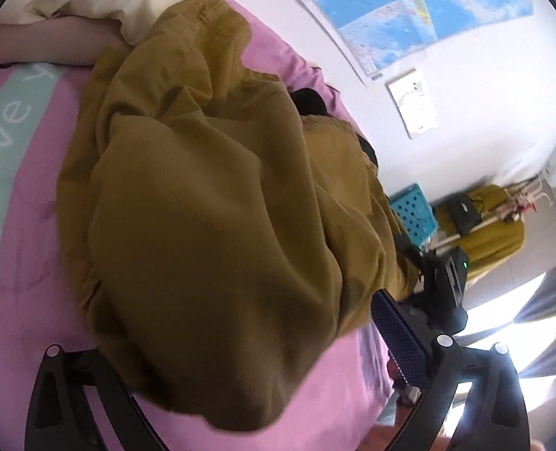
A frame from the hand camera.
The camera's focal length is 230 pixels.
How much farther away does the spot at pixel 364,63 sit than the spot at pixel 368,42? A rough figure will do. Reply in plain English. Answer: The distance from the camera to the spot at pixel 364,63 exceeds that to the spot at pixel 368,42 by 5cm.
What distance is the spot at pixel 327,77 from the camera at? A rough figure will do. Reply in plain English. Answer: The spot at pixel 327,77 has a depth from the camera of 40cm.
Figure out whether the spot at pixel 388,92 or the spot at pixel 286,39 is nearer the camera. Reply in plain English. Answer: Comparing the spot at pixel 286,39 and the spot at pixel 388,92, the smaller distance from the camera belongs to the spot at pixel 286,39.
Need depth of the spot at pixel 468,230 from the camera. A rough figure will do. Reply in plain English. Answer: From the look of it, the spot at pixel 468,230 is 88cm from the camera.
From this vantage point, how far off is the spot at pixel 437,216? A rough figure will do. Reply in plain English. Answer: The camera is separated from the spot at pixel 437,216 by 104cm.
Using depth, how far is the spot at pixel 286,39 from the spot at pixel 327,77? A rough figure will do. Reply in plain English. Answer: The Euclidean distance from the spot at pixel 286,39 to the spot at pixel 327,77 measures 12cm.
